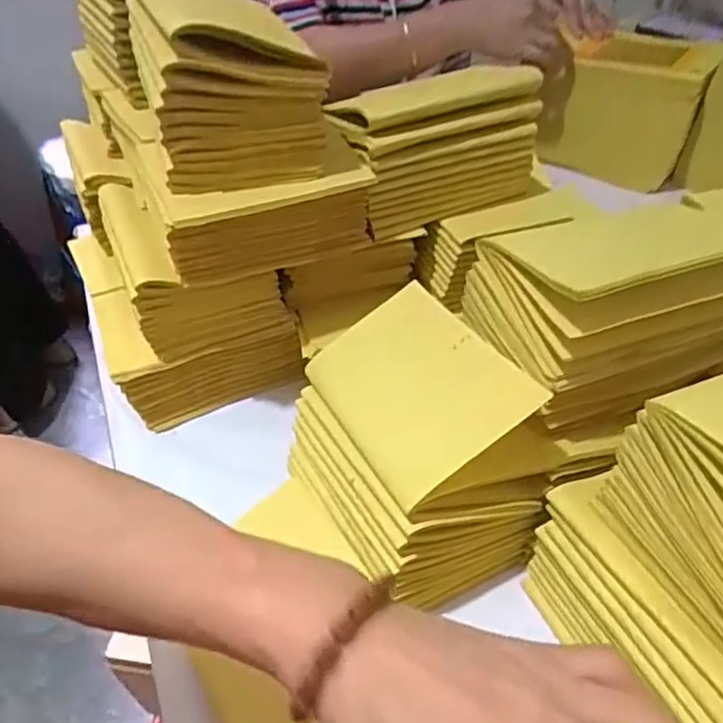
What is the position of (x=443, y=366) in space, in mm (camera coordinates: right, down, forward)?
(58, 3, 474)

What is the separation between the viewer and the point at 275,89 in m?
0.461

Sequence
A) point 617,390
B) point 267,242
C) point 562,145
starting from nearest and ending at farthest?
point 617,390 < point 267,242 < point 562,145

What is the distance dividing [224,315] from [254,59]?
207 millimetres

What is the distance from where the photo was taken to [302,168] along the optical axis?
513 millimetres

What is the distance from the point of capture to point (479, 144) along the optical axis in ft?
1.854

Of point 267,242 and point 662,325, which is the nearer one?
point 662,325

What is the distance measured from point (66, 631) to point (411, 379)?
50.82 inches

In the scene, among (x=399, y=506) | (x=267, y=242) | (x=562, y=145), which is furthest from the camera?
(x=562, y=145)

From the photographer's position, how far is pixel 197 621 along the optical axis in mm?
243

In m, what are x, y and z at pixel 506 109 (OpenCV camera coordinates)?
(0.120, -0.210, 0.561)

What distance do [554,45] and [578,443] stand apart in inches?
23.69

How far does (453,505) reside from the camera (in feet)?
1.369

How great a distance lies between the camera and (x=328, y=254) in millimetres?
568

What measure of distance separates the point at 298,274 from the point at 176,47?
0.210m

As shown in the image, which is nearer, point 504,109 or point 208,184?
point 208,184

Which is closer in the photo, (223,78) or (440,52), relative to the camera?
(223,78)

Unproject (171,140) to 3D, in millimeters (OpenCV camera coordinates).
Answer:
(-130, -151, 460)

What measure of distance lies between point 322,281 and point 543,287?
0.773 feet

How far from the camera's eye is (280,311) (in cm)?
59.6

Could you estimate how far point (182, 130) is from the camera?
46.0 centimetres

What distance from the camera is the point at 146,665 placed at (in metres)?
0.682

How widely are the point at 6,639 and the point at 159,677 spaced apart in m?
1.240
